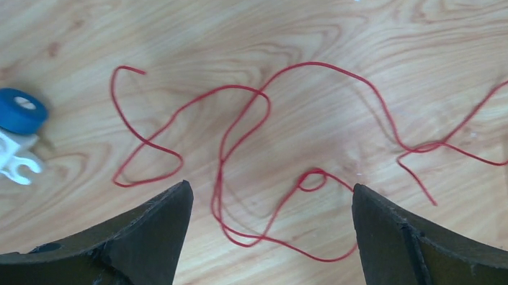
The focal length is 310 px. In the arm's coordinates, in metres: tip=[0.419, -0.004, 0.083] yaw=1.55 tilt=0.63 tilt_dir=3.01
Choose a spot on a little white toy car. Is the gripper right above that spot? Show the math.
Little white toy car: pixel (3, 119)
Where the gripper would land: (262, 150)
Gap right in the image ~ -0.144 m
Gap up in the image ~ 0.026 m
Image right, in the arm's axes = (cos(yaw), sin(yaw)) = (cos(1.55), sin(1.55)) = (0.021, 1.000)
Image up, in the arm's axes = (-sin(yaw), cos(yaw)) = (-1.000, 0.021)
Move = gap right * image right + gap up * image up = -0.144 * (0.021, 1.000) + 0.026 * (-1.000, 0.021) = (-0.029, -0.143) m
Target = tip + move = (0.419, -0.004) + (-0.029, -0.143) = (0.390, -0.147) m
Distance to move = sqrt((-0.029)**2 + (-0.143)**2) = 0.146 m
Lined up (within 0.02 m)? 0.146 >= 0.02, so no
